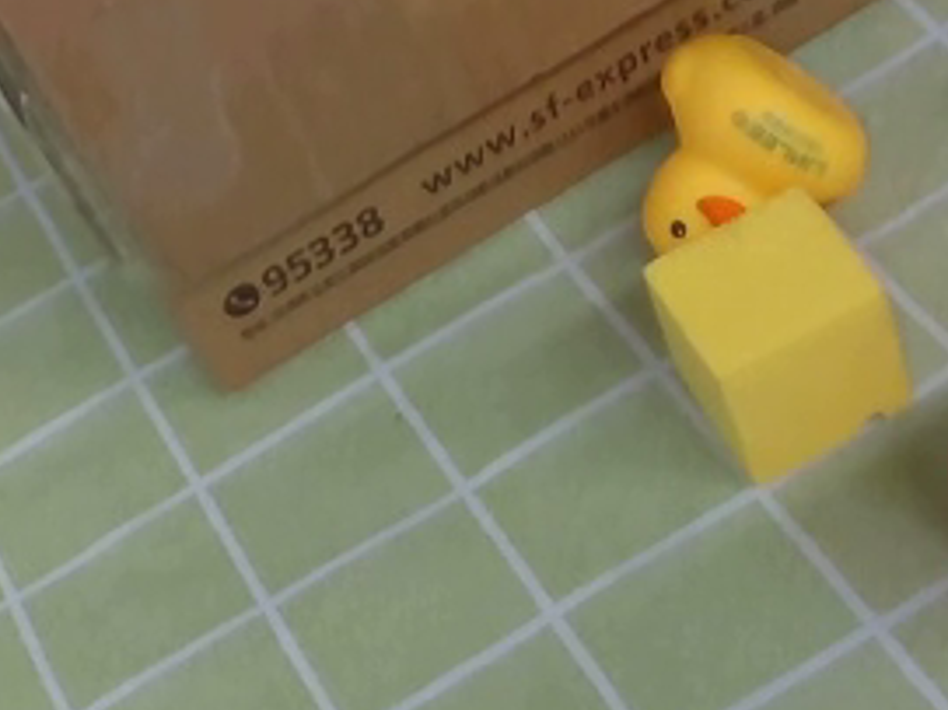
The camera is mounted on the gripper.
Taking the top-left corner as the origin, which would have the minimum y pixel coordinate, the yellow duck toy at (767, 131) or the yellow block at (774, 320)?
The yellow duck toy.
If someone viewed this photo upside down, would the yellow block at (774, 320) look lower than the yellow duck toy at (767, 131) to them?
No.
